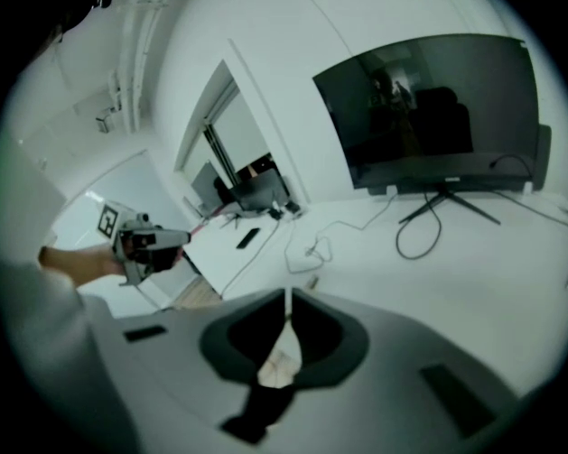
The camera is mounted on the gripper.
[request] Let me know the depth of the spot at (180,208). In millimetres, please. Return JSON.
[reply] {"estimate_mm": 2125}
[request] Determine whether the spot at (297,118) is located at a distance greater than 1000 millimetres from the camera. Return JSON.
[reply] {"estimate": false}
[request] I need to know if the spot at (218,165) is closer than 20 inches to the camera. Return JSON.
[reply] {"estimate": false}
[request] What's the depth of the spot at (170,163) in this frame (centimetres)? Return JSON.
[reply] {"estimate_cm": 189.4}
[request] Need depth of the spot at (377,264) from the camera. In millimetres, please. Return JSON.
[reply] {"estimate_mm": 284}
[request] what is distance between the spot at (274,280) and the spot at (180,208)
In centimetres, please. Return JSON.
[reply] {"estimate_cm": 258.5}
